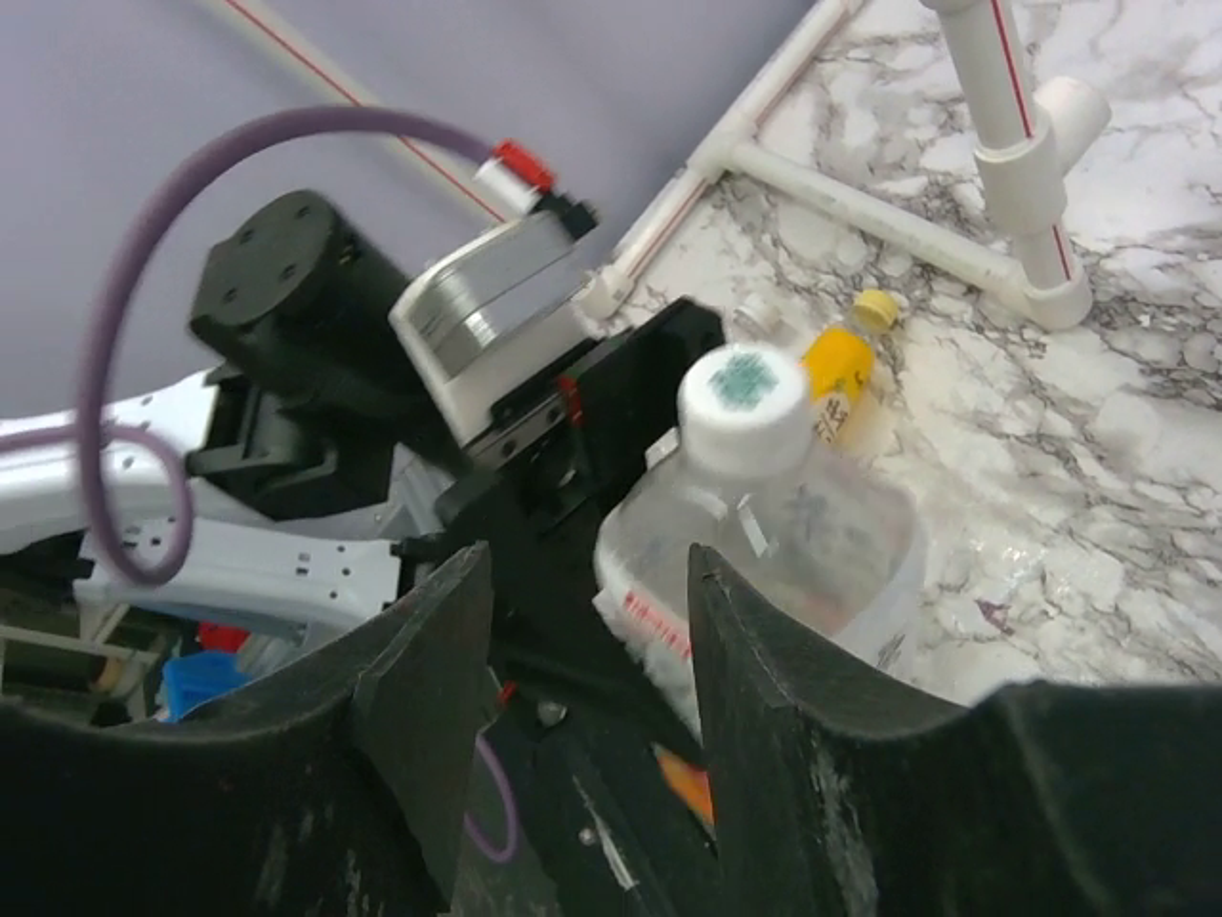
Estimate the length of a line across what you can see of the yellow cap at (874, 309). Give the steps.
True size ≈ 3.2 cm
Opposite edges: (854, 300), (895, 320)
Size in pixels = √((895 − 854)² + (320 − 300)²) = 46 px
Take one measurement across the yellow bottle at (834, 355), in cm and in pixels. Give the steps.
True size ≈ 4.4 cm
Opposite edges: (814, 344), (869, 374)
Size in pixels = √((869 − 814)² + (374 − 344)²) = 63 px
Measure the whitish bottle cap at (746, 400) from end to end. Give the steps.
True size ≈ 3.2 cm
Opposite edges: (746, 344), (746, 478)
Size in pixels = 478 − 344 = 134 px
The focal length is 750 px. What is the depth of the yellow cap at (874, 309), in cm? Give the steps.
Distance = focal length × true size / size in pixels = 750 × 3.2 / 46 = 52.2 cm
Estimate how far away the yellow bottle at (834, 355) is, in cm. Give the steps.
Distance = focal length × true size / size in pixels = 750 × 4.4 / 63 = 52.4 cm
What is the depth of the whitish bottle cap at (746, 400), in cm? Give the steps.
Distance = focal length × true size / size in pixels = 750 × 3.2 / 134 = 17.9 cm
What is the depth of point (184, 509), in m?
0.345
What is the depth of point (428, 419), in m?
0.289
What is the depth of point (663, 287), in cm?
71.9
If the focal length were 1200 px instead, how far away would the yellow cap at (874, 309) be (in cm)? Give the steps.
Distance = focal length × true size / size in pixels = 1200 × 3.2 / 46 = 83.5 cm
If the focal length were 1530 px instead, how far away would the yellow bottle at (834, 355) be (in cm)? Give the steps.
Distance = focal length × true size / size in pixels = 1530 × 4.4 / 63 = 106.9 cm
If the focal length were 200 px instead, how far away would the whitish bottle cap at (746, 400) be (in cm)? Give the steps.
Distance = focal length × true size / size in pixels = 200 × 3.2 / 134 = 4.8 cm
